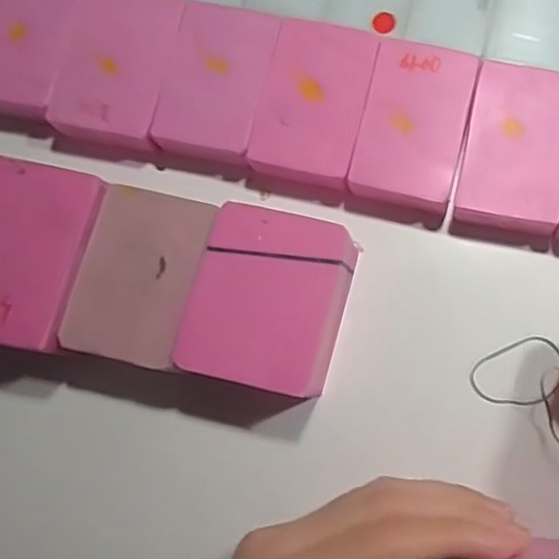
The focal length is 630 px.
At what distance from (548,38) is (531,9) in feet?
0.06

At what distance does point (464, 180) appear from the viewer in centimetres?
25.5

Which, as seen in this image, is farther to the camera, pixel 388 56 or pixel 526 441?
pixel 388 56

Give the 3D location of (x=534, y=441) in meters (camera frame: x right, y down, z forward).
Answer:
(0.105, 0.067, 0.240)

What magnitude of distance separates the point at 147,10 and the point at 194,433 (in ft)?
0.62

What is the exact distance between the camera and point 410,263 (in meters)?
0.27

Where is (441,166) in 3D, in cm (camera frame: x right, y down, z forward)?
(7.0, -4.8, 25.9)

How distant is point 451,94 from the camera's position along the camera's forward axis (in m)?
0.26

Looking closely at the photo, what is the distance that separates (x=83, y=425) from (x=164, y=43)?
0.17 metres

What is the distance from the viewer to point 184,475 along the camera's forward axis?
10.93 inches

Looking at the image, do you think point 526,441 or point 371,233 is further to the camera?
point 371,233

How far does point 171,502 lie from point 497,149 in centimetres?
20.1

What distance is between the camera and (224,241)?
257 millimetres

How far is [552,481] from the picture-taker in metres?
0.23

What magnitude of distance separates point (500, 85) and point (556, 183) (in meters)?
0.05

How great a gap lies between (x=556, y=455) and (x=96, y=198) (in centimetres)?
21.3

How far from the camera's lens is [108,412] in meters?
0.29

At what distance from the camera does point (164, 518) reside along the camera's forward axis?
276 millimetres

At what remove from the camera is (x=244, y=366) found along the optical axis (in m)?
0.24

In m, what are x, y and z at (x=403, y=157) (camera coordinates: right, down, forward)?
(0.054, -0.052, 0.264)
